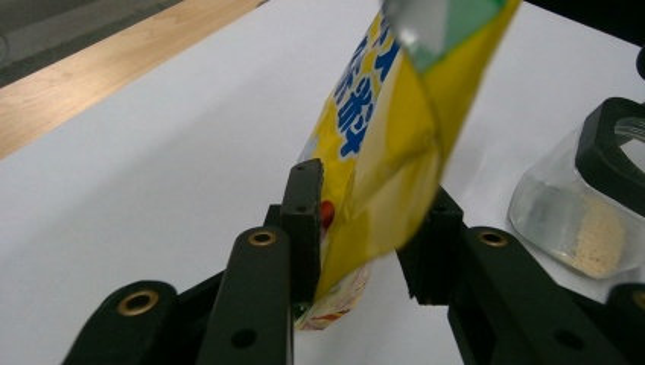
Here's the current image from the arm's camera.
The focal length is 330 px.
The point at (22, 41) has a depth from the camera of 1168 mm.
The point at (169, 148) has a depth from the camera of 231 mm.
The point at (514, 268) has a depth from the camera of 64 mm.
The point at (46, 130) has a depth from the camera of 248 mm.
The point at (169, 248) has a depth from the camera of 193 mm.
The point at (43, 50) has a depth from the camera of 1177 mm.
